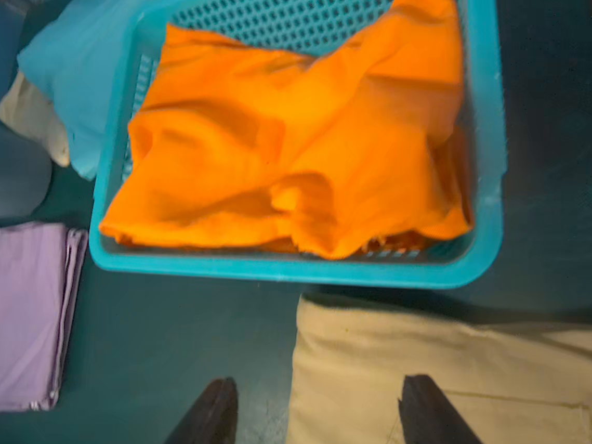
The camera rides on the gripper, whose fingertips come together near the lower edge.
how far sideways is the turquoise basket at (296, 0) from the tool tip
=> Left 2.0 cm.
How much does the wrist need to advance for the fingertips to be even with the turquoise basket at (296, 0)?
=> 32.3 cm.
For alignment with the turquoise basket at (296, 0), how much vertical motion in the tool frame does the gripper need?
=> Up 10.8 cm.
